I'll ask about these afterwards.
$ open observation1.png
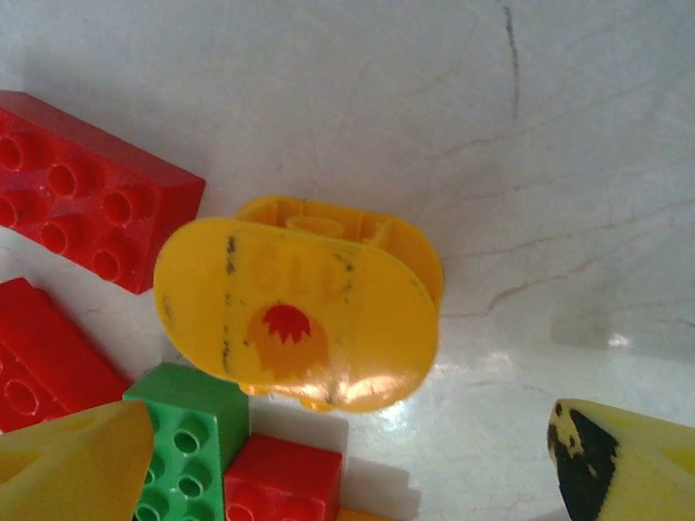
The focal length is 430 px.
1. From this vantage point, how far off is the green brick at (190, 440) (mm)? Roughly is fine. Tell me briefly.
About 125 mm from the camera.
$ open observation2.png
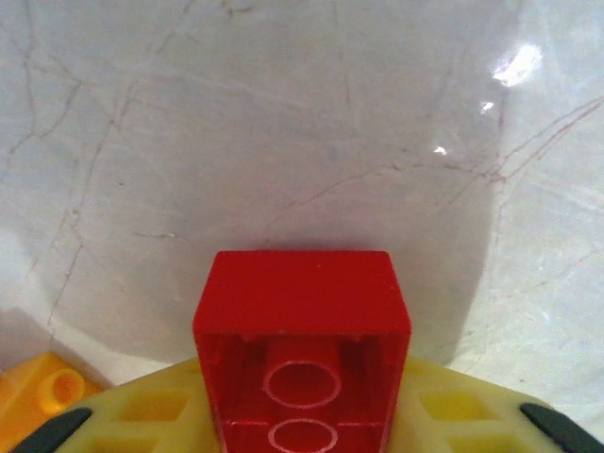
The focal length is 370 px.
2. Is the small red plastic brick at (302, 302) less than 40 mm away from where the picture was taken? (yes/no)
no
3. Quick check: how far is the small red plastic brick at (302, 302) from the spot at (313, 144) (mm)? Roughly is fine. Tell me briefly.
It's about 26 mm.
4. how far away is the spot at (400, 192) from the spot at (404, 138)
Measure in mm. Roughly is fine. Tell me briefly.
The distance is about 10 mm.
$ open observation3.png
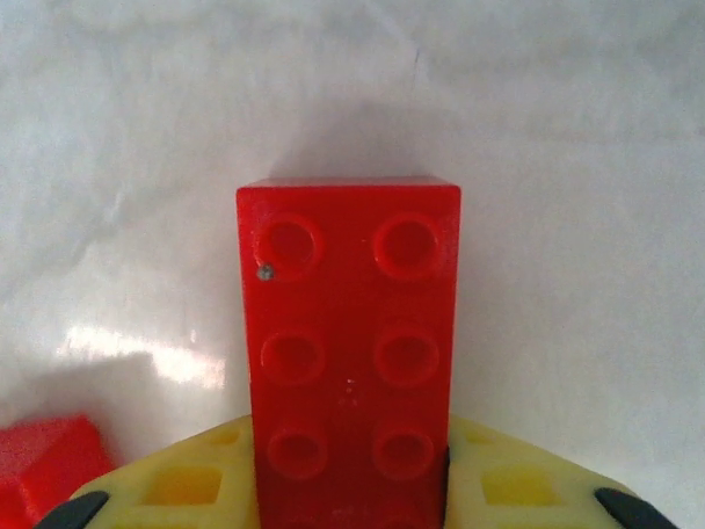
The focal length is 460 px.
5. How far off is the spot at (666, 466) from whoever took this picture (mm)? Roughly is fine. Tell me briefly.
Approximately 97 mm.
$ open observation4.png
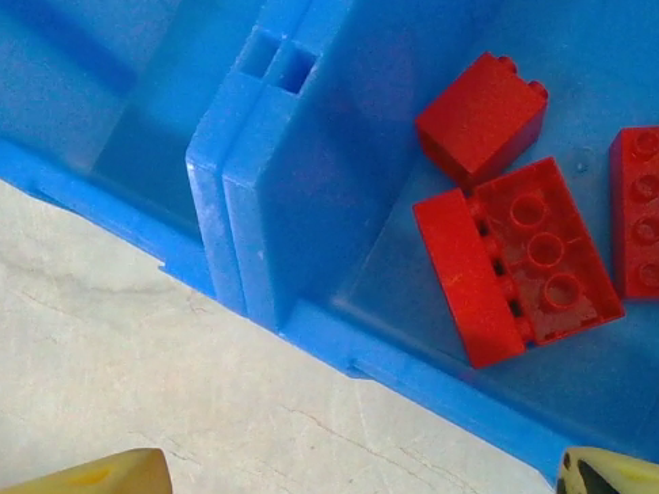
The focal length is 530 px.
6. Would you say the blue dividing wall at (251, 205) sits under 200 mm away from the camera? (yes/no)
yes
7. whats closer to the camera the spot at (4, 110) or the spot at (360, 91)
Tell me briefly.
Should be the spot at (360, 91).
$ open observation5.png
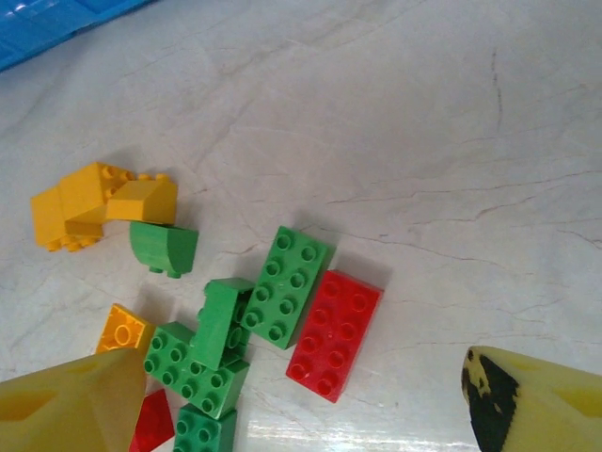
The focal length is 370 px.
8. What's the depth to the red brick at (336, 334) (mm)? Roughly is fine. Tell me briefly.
The depth is 196 mm.
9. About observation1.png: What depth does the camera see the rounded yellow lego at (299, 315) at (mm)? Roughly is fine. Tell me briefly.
Around 89 mm.
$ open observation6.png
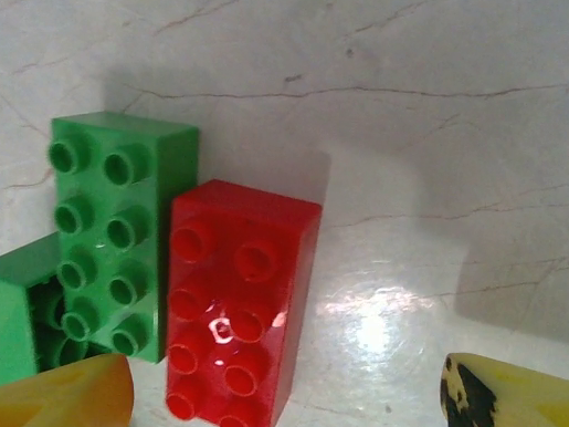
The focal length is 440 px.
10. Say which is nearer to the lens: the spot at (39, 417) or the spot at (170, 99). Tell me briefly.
The spot at (39, 417) is nearer.
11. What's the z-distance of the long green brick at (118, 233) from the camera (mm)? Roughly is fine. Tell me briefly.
Close to 108 mm.
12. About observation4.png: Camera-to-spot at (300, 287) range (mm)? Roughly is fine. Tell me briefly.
Looks like 179 mm.
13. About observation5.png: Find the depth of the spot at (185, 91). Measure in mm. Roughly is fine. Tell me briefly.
I'd estimate 268 mm.
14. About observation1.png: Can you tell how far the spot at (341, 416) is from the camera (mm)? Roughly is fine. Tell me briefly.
I'd say 131 mm.
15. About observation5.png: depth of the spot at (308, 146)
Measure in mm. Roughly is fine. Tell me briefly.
Around 230 mm.
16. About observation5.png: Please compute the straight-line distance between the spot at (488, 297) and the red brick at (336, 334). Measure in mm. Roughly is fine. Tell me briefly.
About 81 mm.
